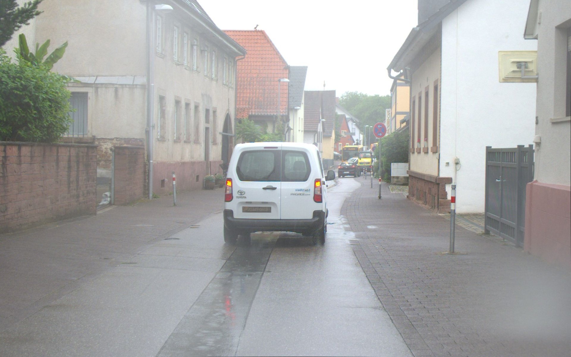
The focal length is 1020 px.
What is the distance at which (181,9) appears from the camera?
109 ft

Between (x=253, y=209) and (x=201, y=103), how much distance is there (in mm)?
24815

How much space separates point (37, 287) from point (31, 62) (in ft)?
40.0

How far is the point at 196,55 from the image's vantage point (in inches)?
1624

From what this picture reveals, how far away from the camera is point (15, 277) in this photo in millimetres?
11746

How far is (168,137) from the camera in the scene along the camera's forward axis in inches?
1398

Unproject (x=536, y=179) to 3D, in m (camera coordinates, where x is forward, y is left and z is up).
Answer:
(16.18, -4.01, -0.08)

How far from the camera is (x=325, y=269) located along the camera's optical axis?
1391 cm

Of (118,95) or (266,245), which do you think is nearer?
(266,245)

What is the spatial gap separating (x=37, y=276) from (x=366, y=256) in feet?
19.6

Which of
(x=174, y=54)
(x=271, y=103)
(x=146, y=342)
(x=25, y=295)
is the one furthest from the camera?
(x=271, y=103)

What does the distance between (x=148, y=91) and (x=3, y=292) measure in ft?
76.6

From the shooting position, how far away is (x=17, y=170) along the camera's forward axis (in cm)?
1701

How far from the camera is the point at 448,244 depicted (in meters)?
18.0

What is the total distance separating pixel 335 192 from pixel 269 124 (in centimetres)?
4776

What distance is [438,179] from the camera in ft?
97.2

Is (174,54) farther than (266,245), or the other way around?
(174,54)

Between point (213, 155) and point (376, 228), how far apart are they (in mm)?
22926

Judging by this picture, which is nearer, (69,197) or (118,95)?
(69,197)

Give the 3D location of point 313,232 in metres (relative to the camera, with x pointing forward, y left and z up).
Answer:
(17.52, -0.51, -0.99)

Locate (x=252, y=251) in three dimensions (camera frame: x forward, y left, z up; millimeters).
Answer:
(17201, 521, -1288)

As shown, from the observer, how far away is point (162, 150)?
33422mm

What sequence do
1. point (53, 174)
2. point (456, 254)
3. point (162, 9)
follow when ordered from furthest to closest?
1. point (162, 9)
2. point (53, 174)
3. point (456, 254)
